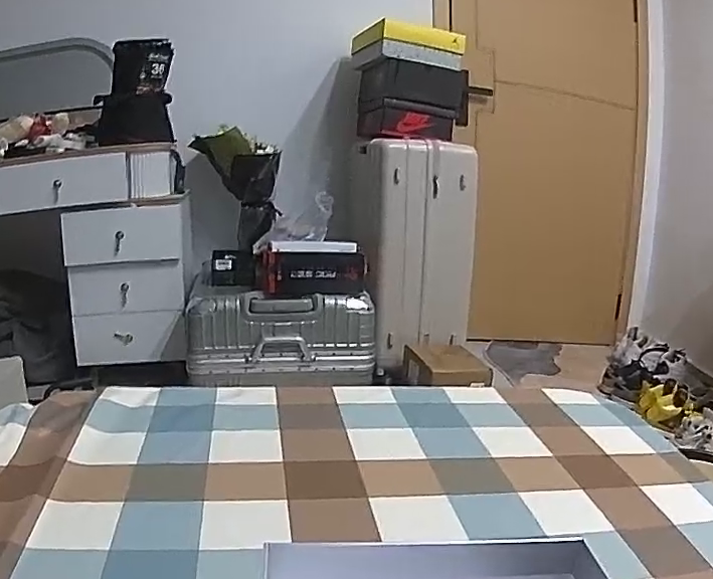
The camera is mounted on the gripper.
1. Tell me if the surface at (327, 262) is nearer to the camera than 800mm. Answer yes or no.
No
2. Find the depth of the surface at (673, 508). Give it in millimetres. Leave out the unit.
474
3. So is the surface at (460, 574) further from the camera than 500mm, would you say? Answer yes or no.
No
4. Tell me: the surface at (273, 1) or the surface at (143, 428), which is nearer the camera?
surface at (143, 428)
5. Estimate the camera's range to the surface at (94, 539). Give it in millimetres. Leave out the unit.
379
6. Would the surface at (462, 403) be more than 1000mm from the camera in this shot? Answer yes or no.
No
